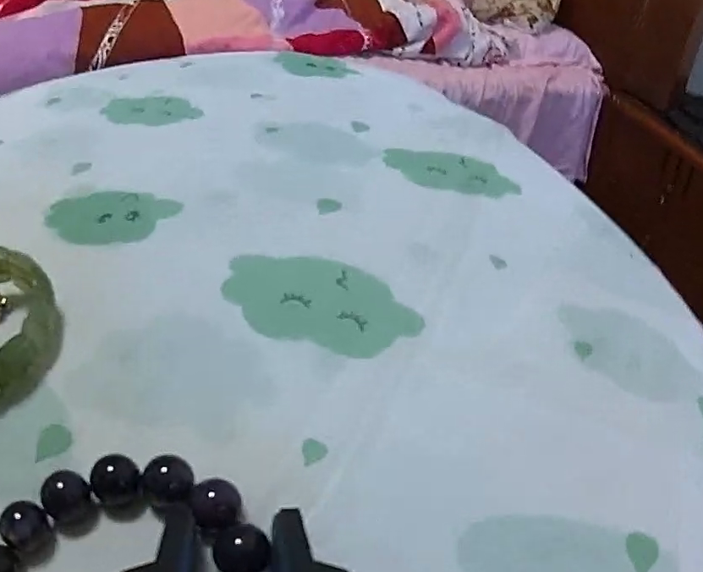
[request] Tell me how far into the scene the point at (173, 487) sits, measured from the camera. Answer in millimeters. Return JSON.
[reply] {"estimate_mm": 114}
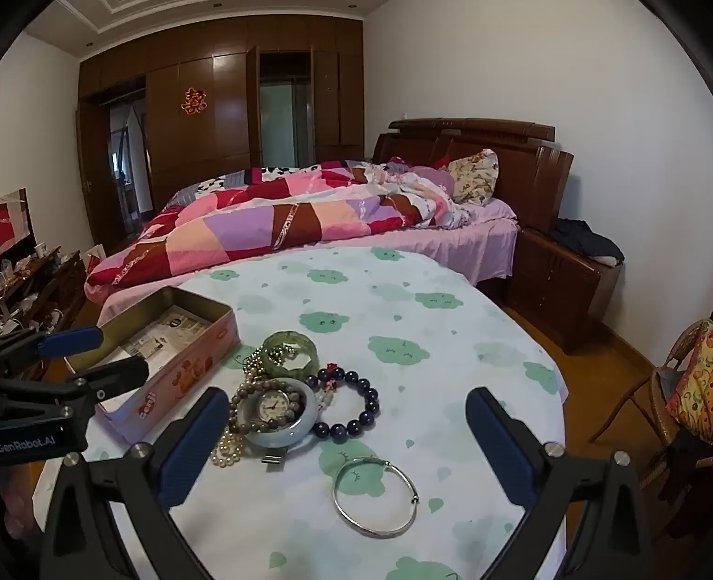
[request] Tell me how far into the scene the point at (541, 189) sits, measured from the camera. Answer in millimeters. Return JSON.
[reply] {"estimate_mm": 1213}
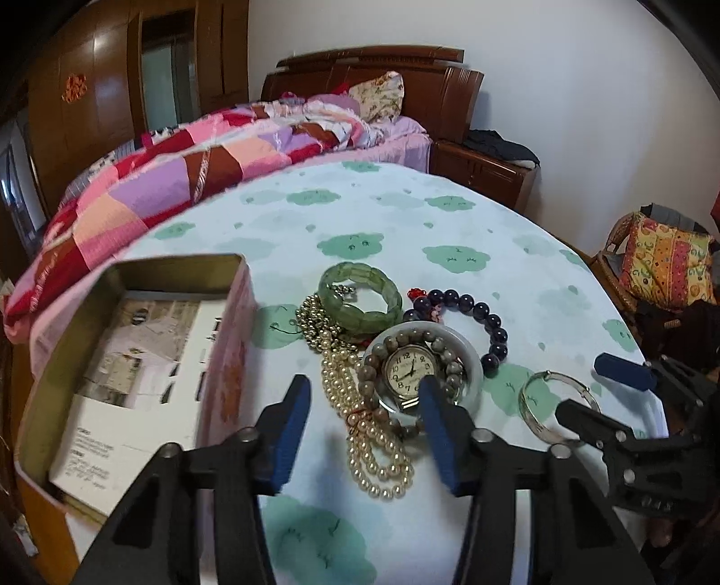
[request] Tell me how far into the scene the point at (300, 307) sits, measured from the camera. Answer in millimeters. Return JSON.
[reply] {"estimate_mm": 201}
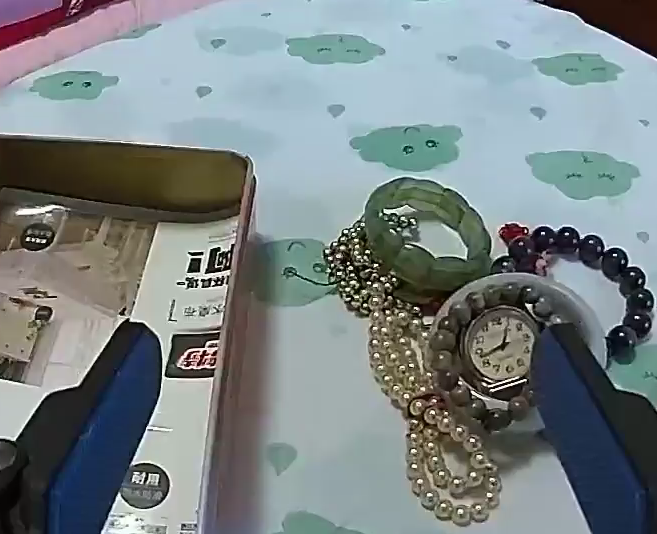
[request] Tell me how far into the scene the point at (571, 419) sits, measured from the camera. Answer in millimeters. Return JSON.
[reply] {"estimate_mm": 96}
